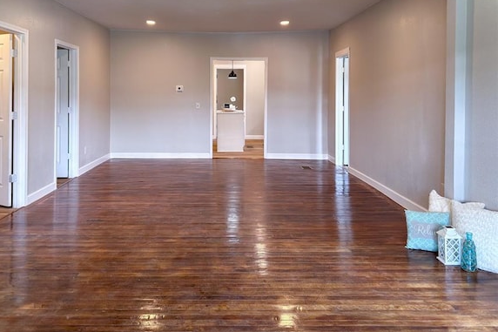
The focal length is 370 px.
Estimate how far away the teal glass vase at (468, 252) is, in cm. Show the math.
Opposite edges: (469, 231), (468, 271)
True size ≈ 29.4 cm
Size in pixels = sqrt((469 - 468)^2 + (271 - 231)^2) = 40 px
Depth = focal length * true size / size in pixels = 370 * 29.4 / 40 = 271.9 cm
